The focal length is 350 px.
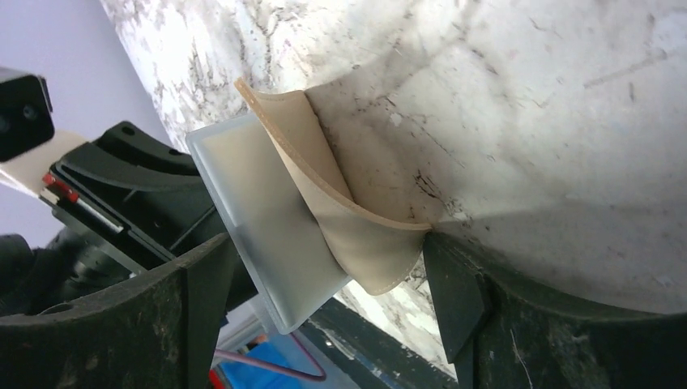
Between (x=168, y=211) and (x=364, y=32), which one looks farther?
(x=168, y=211)

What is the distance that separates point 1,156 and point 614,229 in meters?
0.280

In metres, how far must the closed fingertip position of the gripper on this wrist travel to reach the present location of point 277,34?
0.108

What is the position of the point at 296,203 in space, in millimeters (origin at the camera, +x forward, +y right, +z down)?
(153, -21, 3)

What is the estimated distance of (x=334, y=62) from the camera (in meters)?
0.150

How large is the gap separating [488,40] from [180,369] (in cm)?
12.3

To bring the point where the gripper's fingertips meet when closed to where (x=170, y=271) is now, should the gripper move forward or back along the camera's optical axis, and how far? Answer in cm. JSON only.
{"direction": "back", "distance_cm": 5.2}

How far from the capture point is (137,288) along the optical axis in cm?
8.7

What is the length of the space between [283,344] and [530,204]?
0.647 m

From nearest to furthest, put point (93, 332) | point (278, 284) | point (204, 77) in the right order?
1. point (93, 332)
2. point (278, 284)
3. point (204, 77)

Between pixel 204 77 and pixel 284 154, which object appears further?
pixel 204 77

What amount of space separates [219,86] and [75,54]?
48.1 cm

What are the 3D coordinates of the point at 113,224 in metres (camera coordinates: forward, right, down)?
(0.201, -0.135, 0.016)

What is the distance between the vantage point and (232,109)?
0.284 m

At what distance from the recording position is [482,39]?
95mm

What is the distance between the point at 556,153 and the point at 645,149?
0.019 metres

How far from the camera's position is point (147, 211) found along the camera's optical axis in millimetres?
212

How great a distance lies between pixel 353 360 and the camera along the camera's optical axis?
0.332m

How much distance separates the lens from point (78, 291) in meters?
0.240

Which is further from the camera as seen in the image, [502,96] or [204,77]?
[204,77]

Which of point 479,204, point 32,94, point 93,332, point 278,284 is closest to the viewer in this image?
point 93,332

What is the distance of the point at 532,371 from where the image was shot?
67mm

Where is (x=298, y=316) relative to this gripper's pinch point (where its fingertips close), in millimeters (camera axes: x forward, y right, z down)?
(3, -14, 34)

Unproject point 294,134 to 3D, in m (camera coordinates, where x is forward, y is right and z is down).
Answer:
(0.160, -0.024, -0.028)

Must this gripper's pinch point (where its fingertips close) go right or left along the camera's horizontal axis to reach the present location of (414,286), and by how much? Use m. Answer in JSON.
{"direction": "right", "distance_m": 0.043}

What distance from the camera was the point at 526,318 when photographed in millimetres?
69

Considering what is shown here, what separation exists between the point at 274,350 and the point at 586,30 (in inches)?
33.56
